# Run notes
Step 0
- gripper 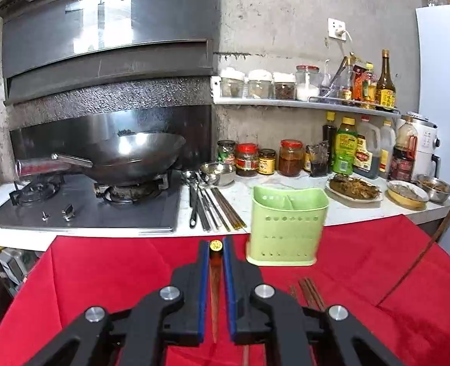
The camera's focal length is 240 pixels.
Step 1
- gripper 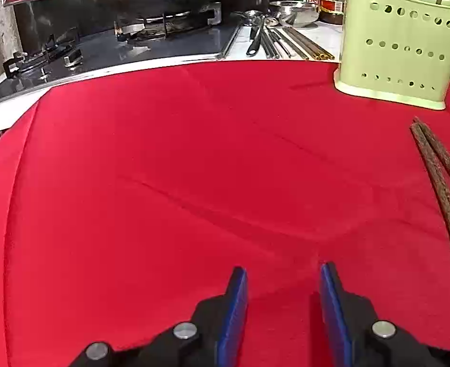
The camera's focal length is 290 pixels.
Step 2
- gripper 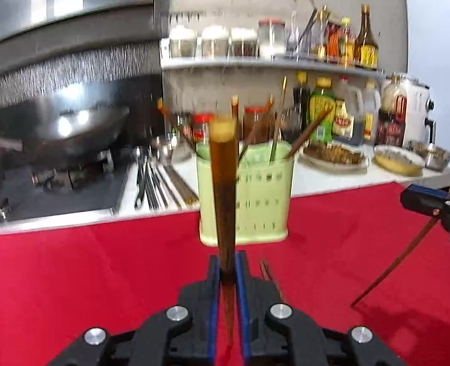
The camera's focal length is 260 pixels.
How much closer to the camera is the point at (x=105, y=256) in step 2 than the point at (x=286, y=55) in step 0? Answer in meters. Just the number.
0.440

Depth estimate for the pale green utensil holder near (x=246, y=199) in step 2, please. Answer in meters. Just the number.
0.370

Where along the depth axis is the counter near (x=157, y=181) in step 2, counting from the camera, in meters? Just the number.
0.619

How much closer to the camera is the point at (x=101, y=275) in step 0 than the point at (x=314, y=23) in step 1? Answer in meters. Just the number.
0.255

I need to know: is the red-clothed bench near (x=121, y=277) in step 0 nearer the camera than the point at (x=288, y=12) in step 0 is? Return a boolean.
True

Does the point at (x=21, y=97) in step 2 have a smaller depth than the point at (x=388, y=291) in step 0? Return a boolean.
False

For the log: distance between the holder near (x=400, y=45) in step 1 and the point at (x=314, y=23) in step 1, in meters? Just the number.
0.471

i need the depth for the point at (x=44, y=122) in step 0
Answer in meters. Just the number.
0.769

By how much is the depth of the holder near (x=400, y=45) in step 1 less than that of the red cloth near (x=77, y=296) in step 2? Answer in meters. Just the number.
0.039

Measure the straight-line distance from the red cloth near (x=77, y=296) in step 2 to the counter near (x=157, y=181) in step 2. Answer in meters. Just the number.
0.368

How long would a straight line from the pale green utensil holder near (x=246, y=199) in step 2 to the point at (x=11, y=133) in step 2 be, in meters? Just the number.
0.885

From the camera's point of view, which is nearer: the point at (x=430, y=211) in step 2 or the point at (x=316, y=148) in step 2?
point at (x=430, y=211) in step 2

